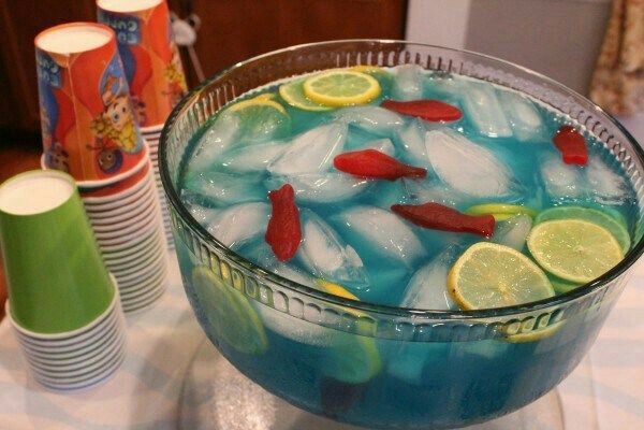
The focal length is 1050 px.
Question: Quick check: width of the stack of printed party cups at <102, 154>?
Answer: About 6.7 cm

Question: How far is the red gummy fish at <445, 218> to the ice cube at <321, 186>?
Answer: About 8.1 cm

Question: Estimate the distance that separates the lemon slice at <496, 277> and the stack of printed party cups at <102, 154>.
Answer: About 28.1 cm

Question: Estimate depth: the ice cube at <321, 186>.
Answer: About 62.8 cm

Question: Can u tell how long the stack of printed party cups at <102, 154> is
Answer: About 19.4 cm

